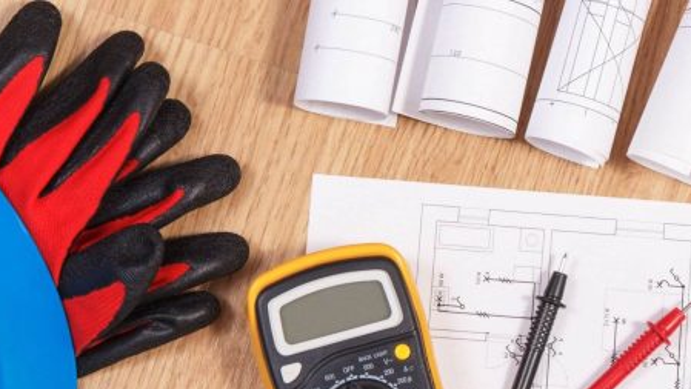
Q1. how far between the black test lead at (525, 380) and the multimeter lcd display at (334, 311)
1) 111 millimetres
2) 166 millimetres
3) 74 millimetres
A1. 1) 111 millimetres

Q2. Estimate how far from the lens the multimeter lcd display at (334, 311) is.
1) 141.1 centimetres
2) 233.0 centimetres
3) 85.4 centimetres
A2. 3) 85.4 centimetres

